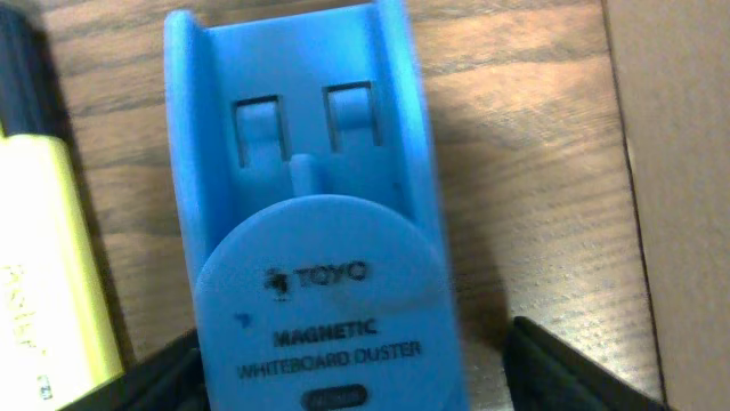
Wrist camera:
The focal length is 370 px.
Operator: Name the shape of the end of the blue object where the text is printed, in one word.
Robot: Rounded
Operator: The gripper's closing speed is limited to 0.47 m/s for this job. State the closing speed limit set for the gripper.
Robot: The gripper's closing speed limit is 0.47 m/s.
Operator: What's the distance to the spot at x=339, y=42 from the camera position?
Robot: 87 mm
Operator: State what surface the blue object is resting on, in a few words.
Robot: A brown wooden surface
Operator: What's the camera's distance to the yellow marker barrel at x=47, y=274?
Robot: 84 mm
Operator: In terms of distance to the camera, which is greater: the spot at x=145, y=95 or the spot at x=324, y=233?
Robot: the spot at x=145, y=95
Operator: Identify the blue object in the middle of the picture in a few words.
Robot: A magnetic whiteboard duster
